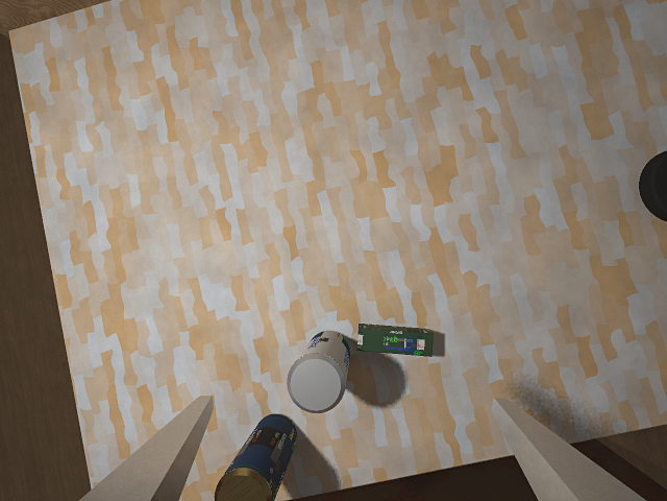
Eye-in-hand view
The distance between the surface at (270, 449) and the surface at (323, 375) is 11.6 centimeters.
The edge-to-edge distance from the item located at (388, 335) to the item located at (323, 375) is 1.0 centimeters.
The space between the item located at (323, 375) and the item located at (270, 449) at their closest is 6.9 centimeters.
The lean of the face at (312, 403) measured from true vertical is 89 degrees.
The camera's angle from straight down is 5 degrees.
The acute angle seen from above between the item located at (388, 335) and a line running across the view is 4 degrees.
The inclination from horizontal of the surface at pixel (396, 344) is 0 degrees.
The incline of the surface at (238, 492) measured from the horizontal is 0 degrees.
